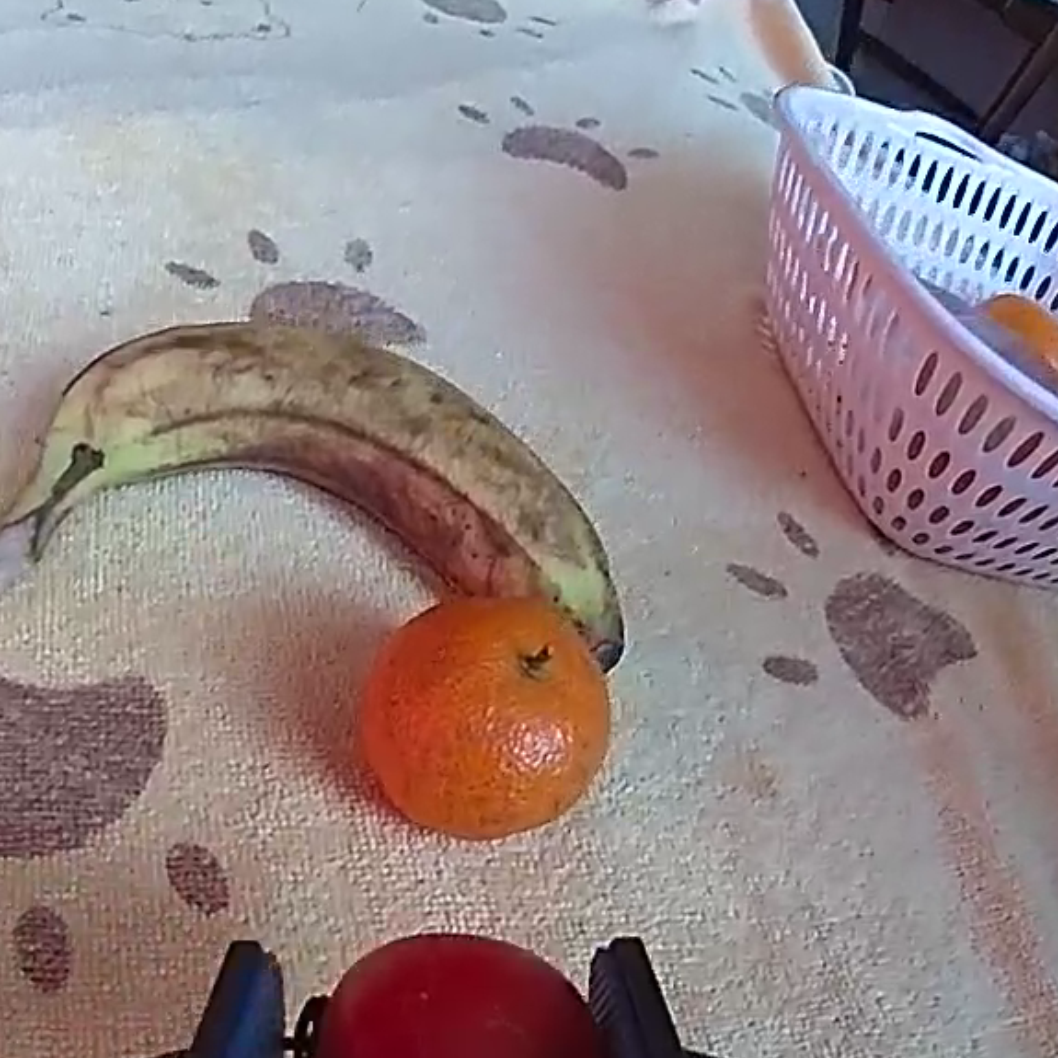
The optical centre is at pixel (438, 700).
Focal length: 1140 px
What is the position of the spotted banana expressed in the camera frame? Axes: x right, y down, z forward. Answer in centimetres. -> -2.6, -4.8, 22.0
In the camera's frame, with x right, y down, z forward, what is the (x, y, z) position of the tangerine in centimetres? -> 0.8, 0.5, 16.9
